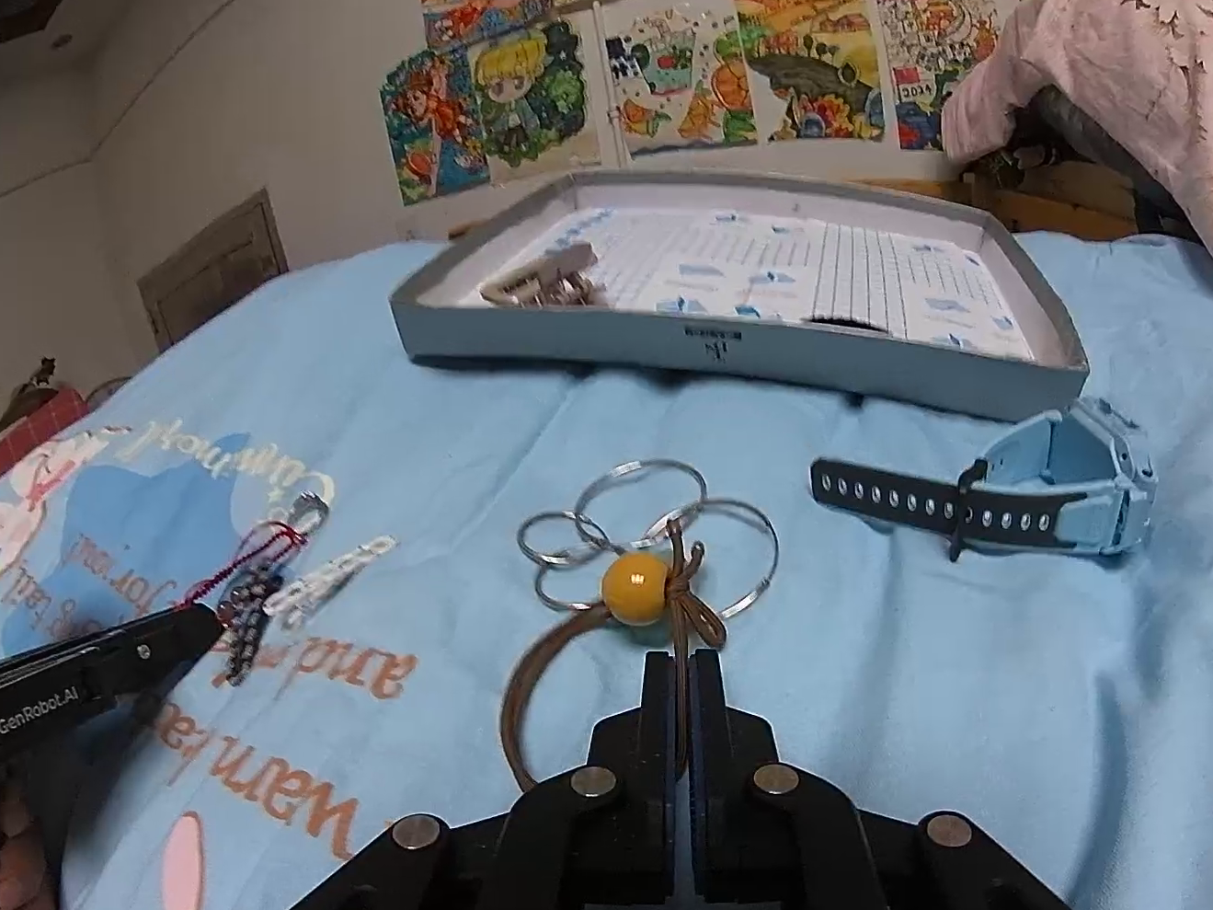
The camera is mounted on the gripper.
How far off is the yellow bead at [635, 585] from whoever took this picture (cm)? 13.2 centimeters.
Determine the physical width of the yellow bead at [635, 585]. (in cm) 1.6 centimeters.
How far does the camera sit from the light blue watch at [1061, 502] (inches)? 5.2 inches.
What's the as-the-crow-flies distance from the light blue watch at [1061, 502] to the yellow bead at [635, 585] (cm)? 11.9 centimeters.
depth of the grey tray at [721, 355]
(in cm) 23.4 centimeters.
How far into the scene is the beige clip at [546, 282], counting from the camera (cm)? 26.7 centimeters.
